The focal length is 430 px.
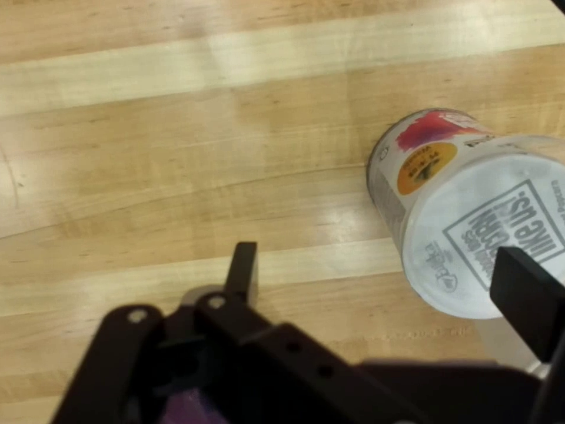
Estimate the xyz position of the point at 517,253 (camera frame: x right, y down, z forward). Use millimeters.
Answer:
(81, 14, 146)

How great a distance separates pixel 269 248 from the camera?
0.281 meters

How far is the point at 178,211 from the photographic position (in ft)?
0.886

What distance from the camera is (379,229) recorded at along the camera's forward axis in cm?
27.4

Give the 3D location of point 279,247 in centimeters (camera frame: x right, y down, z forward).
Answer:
(-0.2, 2.3, 28.1)

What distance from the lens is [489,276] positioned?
176 mm

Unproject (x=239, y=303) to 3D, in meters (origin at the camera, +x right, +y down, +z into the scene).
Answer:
(-0.011, 0.024, 0.114)

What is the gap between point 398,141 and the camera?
223mm

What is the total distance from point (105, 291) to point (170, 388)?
20.5 cm

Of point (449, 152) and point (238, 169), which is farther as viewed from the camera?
point (238, 169)

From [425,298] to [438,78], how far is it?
0.124 metres

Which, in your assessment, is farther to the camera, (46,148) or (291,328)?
(46,148)

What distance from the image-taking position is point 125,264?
28.7 centimetres

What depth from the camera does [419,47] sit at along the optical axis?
0.742 ft

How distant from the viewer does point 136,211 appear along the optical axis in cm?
27.0

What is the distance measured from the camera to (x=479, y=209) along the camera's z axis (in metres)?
0.164

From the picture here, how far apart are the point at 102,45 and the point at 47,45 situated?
0.028m

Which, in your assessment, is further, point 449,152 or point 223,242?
point 223,242

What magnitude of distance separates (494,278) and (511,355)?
19.2cm

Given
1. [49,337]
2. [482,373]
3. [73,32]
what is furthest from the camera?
[49,337]

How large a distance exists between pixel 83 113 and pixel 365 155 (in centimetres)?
16.1

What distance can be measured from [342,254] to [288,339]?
0.638ft

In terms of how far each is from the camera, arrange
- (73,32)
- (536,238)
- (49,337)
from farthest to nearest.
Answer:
(49,337)
(73,32)
(536,238)
